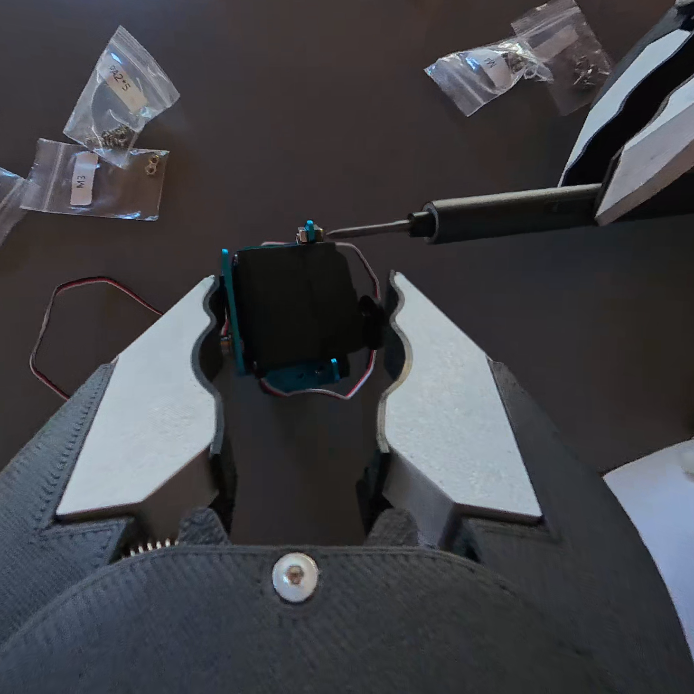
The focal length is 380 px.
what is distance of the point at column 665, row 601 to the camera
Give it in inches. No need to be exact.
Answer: 2 inches from the camera.
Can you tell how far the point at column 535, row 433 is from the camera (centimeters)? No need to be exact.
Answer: Roughly 8 centimeters.
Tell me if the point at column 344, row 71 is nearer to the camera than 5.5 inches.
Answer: No
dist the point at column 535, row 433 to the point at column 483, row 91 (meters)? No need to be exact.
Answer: The distance is about 0.19 meters.
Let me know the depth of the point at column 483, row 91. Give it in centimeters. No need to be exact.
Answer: Roughly 20 centimeters.
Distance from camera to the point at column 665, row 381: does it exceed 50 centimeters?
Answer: No
